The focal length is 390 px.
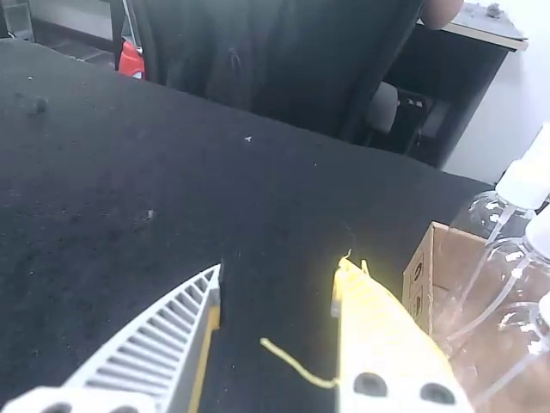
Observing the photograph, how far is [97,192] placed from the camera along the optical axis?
0.325m

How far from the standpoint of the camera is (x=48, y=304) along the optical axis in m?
0.240

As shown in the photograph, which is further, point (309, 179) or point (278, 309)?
point (309, 179)

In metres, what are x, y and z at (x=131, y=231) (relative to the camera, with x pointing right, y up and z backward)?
(-0.102, -0.022, -0.297)

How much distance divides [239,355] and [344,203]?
182 millimetres

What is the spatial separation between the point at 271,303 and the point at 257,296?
0.42 inches

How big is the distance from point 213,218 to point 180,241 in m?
0.037

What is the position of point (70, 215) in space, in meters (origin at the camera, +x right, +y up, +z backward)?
(-0.149, -0.010, -0.301)

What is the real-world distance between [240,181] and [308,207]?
7.0 cm

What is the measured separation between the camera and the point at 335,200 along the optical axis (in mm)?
366

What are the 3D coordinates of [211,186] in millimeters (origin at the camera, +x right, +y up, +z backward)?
(-49, 15, -355)

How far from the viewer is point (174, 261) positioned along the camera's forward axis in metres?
0.281

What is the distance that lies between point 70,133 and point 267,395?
0.309 m

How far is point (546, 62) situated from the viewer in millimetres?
1298

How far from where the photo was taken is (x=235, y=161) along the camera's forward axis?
1.286ft

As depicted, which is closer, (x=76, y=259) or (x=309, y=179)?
(x=76, y=259)

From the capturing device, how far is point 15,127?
0.379 m

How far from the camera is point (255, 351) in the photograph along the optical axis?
23.7 centimetres

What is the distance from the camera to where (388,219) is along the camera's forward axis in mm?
356

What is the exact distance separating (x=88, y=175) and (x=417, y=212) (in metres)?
0.300

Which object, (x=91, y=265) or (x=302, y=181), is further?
(x=302, y=181)
